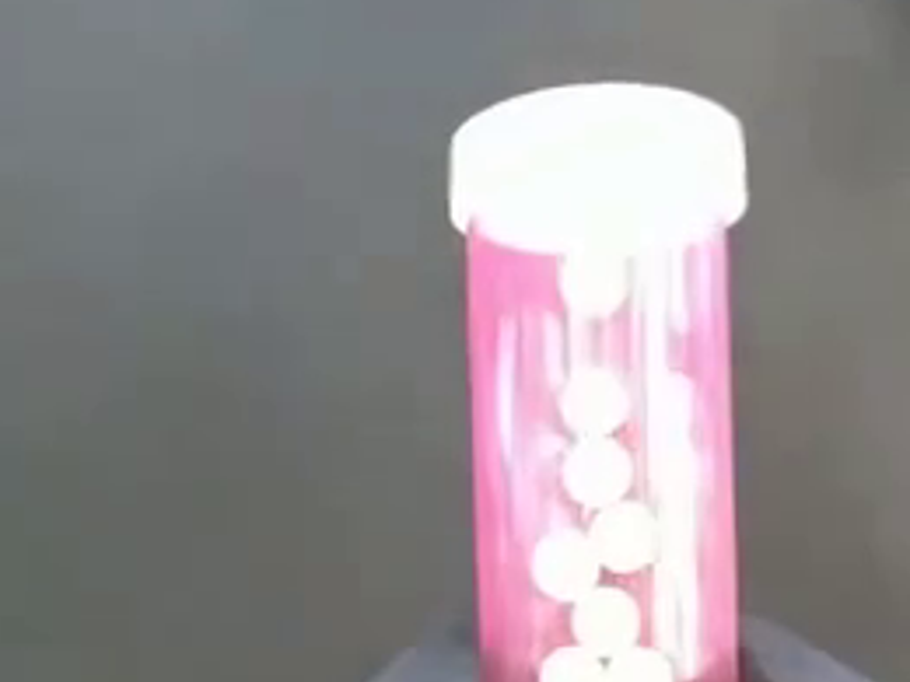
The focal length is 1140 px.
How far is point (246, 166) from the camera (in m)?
0.209
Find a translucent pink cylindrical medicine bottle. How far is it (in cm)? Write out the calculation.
Position in the image: (593, 166)
Edge pixels: (474, 472), (729, 472)
Span in pixels = 729 − 474 = 255 px
Real span ≈ 2.3 cm
Depth = focal length × real span / span in pixels = 1140 × 2.3 / 255 = 10.3 cm
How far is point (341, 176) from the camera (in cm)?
20.6
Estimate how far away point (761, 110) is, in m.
0.201
